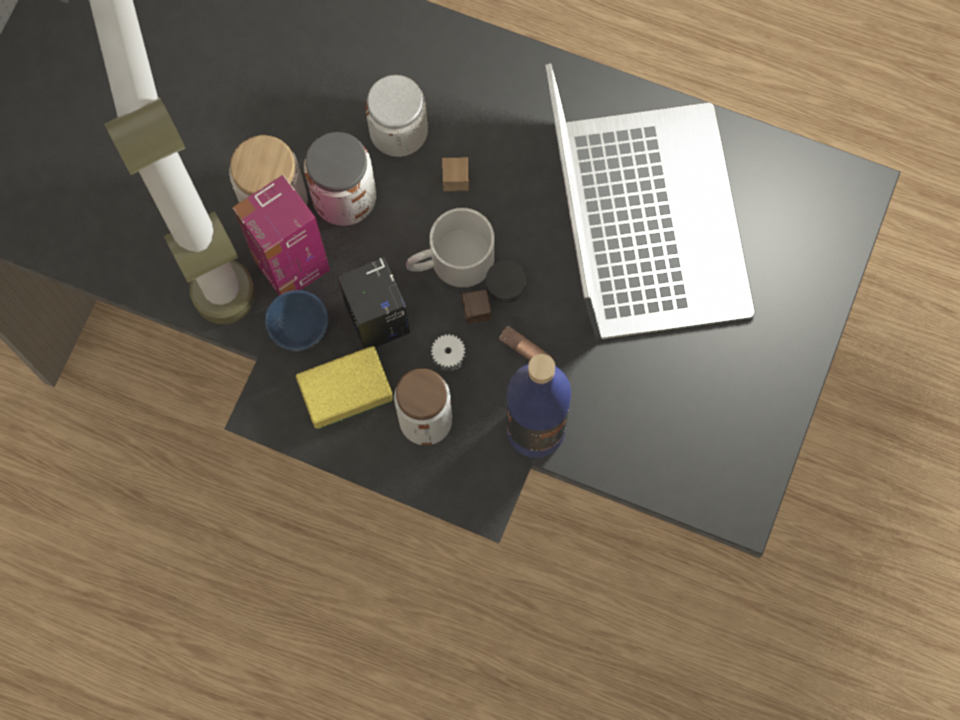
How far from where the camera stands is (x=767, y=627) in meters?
3.014

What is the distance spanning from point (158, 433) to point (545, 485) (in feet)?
2.315

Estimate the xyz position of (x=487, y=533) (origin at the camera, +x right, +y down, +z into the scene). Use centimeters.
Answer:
(1.0, 22.2, 220.6)

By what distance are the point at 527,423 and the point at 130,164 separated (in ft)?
1.815

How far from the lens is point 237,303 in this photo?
2.259 m

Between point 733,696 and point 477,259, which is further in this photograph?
point 733,696

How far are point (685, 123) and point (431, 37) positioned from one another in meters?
0.373

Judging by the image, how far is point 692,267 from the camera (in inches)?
90.21

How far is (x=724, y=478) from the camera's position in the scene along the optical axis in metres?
2.225

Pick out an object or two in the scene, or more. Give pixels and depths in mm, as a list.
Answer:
- box [374,304]: 2163 mm

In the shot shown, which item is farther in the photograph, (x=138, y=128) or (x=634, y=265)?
(x=634, y=265)

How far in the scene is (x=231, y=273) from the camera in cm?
220.1

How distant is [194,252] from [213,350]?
3.587ft

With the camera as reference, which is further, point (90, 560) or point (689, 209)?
point (90, 560)

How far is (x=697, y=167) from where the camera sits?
233.0 cm

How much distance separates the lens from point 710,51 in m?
3.316

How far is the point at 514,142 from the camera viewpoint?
2355 mm

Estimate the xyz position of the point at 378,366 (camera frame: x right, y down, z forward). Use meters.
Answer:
(-0.131, 0.008, 2.229)
